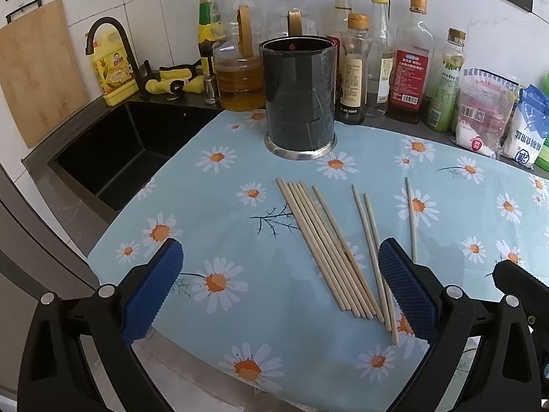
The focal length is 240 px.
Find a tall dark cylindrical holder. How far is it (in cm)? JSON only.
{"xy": [298, 66], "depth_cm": 27.5}
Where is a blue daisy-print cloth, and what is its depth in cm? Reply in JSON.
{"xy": [250, 304], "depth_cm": 21.2}
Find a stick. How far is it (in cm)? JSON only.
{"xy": [373, 302], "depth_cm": 19.9}
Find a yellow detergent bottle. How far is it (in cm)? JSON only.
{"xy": [110, 62], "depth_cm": 54.8}
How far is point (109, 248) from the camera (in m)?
0.258
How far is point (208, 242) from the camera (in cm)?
26.7
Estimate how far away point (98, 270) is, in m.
0.232
